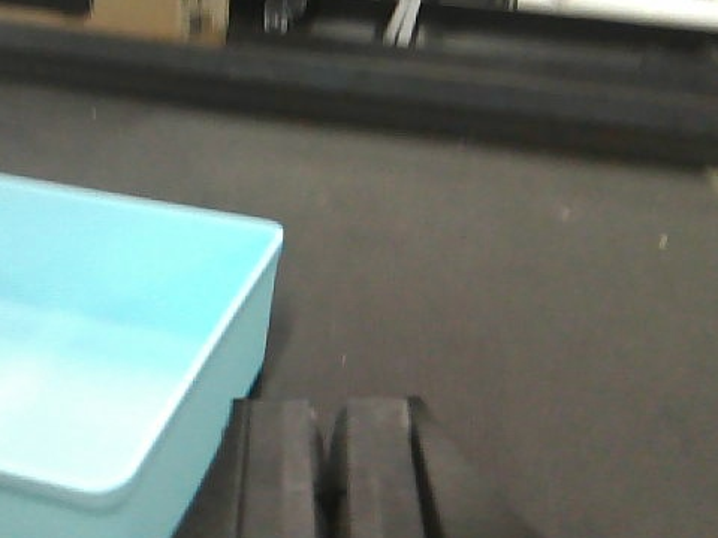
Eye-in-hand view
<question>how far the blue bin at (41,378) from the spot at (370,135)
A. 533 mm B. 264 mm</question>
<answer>A</answer>
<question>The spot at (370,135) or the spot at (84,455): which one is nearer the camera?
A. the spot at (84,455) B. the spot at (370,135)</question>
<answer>A</answer>
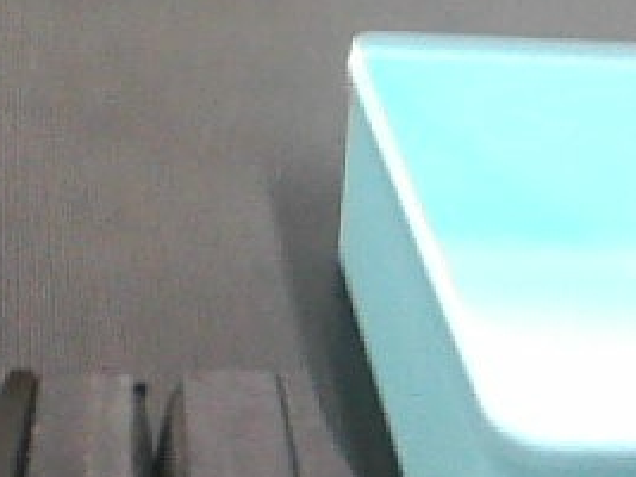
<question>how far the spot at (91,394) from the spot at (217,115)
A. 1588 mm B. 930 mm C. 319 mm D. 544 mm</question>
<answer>D</answer>
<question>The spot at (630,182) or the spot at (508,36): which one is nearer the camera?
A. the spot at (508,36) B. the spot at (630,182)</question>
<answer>B</answer>
